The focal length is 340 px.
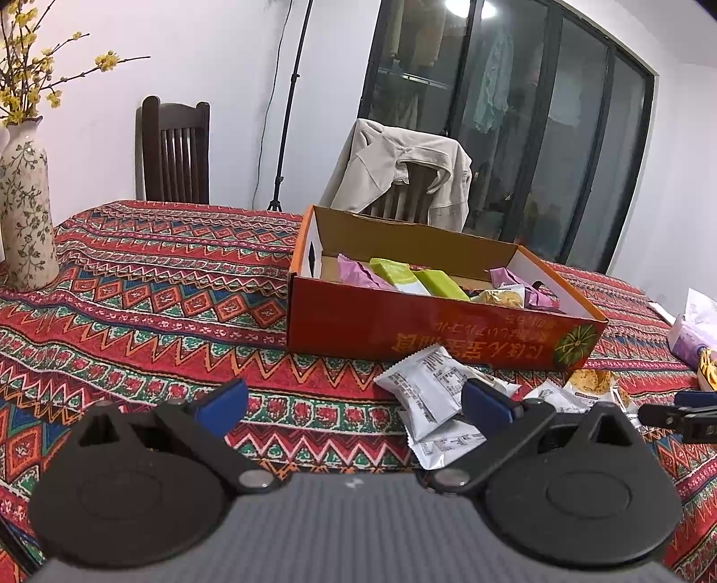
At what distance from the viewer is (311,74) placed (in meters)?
1.461

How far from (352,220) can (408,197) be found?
91.0 centimetres

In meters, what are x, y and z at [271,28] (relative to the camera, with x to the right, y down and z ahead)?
(-0.411, -1.328, 1.212)

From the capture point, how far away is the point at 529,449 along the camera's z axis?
70 mm

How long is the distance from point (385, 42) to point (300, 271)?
204.6 cm

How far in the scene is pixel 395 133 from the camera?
3.841 feet

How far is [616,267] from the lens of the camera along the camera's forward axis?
223.8 centimetres

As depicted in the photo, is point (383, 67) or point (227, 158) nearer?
point (227, 158)

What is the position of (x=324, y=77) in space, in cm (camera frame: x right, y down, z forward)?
(-16.0, -117.2, 149.5)

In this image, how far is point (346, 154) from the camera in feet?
3.953

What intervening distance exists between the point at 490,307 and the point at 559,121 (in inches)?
94.23

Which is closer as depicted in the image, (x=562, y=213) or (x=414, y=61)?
(x=414, y=61)

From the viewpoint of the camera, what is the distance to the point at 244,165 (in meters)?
1.433

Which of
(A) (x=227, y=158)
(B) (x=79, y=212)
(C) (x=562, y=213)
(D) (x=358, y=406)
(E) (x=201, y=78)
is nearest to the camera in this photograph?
(D) (x=358, y=406)

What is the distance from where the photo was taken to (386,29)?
4.922ft

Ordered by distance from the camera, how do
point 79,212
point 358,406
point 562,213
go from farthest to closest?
point 562,213 → point 79,212 → point 358,406

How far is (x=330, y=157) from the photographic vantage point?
1720 millimetres

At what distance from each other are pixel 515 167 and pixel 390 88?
3.274 ft

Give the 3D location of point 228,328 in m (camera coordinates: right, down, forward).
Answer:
(-0.113, 0.027, 0.285)

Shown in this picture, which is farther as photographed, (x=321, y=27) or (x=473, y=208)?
(x=473, y=208)

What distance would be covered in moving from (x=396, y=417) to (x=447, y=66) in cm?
219.3

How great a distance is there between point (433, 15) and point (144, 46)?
186.0cm

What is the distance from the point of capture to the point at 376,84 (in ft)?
5.665
